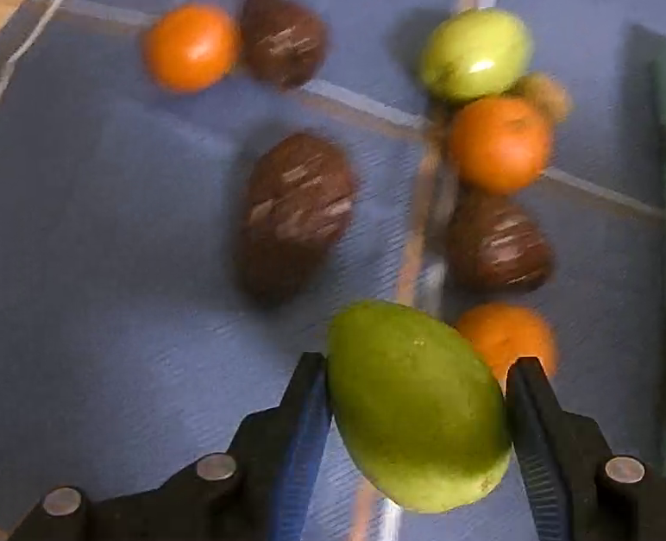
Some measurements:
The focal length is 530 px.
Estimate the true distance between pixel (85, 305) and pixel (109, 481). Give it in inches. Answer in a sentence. A string stretched from pixel (85, 305) to pixel (109, 481) would measure 2.3 inches.
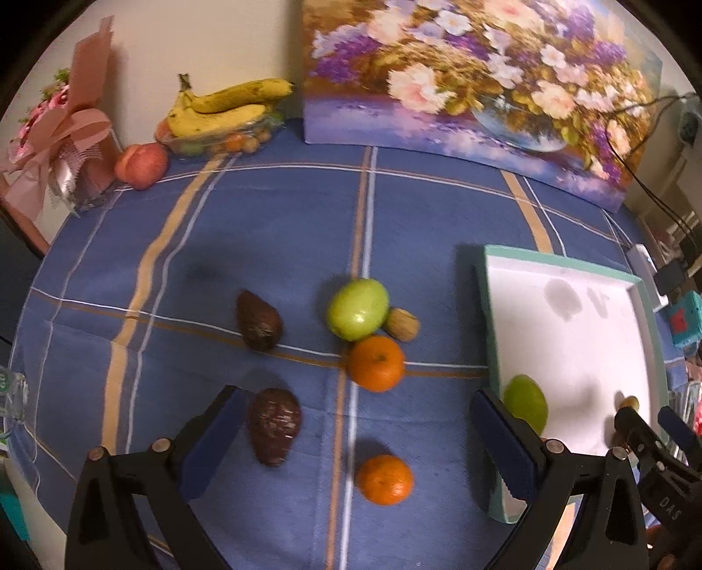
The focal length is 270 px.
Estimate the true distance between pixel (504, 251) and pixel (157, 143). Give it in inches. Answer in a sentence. A string stretched from pixel (504, 251) to pixel (157, 143) would measure 19.9 inches.
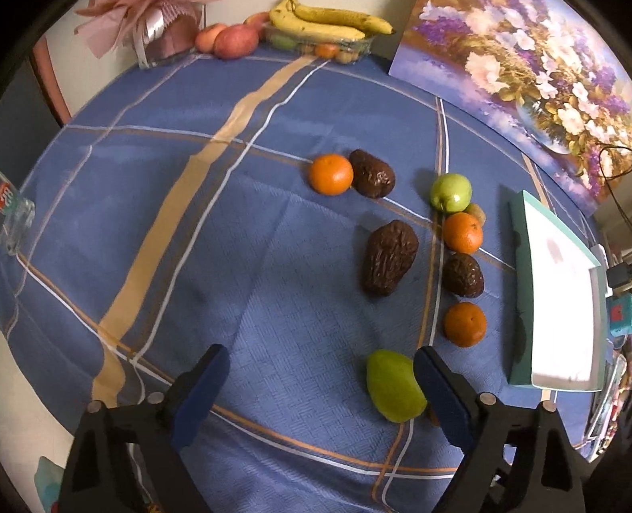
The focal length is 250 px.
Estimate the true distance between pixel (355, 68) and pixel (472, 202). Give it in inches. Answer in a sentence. A string stretched from pixel (355, 68) to pixel (472, 202) would measure 11.0 inches.
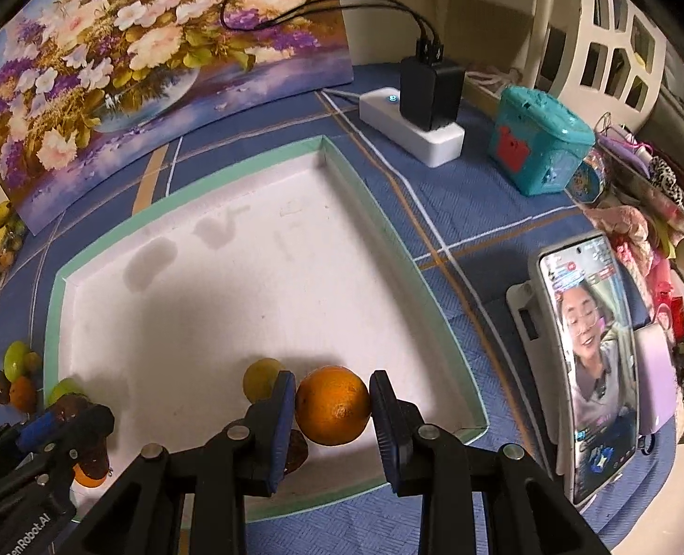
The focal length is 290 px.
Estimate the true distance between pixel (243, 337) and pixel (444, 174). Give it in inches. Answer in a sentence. A string stretched from pixel (243, 337) to pixel (444, 174) would measure 8.2 inches.
